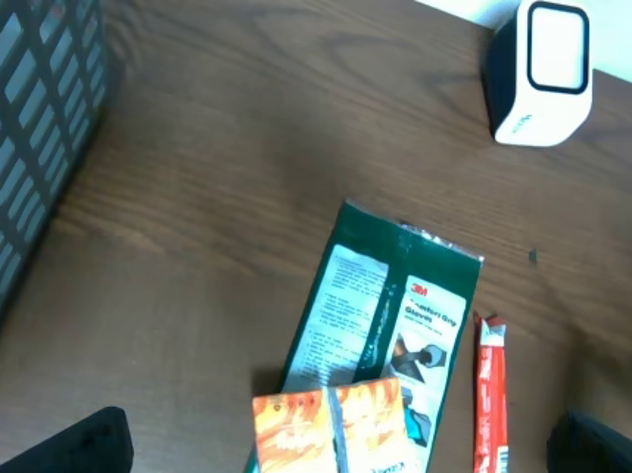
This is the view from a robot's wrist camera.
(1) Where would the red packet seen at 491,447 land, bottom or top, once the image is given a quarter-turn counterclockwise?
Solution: top
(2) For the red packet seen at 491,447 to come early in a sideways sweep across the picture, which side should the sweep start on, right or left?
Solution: right
